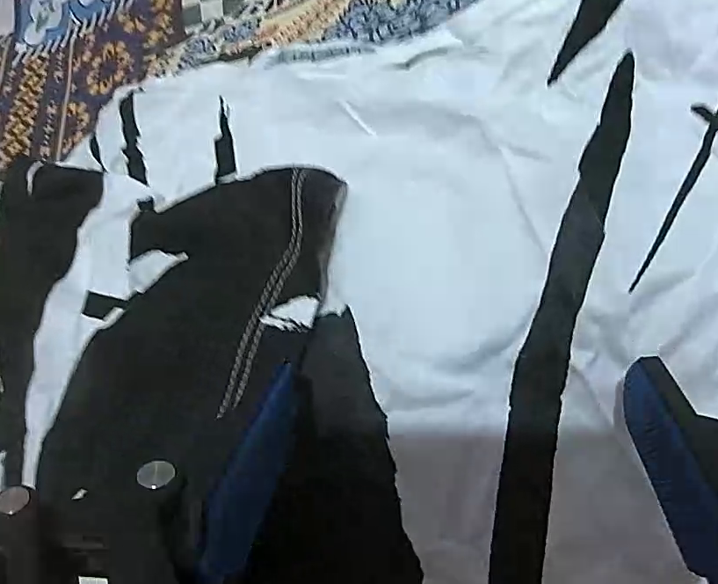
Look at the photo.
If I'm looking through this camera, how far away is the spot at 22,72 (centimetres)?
34.9 centimetres

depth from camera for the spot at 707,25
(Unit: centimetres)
13.9 centimetres

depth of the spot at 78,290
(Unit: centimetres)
17.6 centimetres

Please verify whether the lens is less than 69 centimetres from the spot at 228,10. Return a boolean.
true

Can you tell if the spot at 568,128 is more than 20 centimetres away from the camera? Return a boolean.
false

